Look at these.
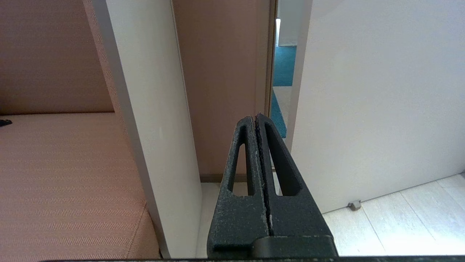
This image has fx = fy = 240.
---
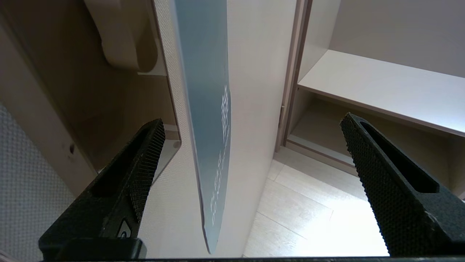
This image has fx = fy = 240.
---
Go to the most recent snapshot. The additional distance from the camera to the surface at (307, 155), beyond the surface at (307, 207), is nine inches.
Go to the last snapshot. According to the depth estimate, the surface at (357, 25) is forty-eight inches from the camera.
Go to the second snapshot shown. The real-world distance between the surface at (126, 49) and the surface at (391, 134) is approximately fifty-eight inches.
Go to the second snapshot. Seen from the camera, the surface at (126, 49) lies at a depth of four inches.
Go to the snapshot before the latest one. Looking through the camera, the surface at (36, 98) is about twenty-nine inches away.
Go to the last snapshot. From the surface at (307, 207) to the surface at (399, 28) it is thirty-nine inches.
